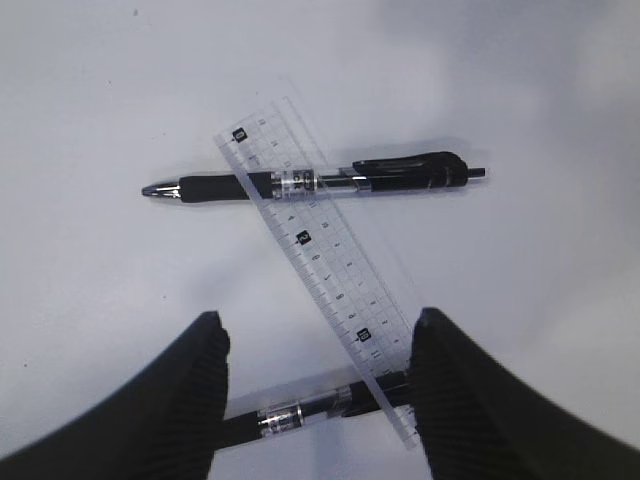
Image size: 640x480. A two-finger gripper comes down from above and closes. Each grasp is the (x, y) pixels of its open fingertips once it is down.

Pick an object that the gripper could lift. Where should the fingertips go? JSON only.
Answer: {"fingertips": [[270, 283], [412, 273]]}

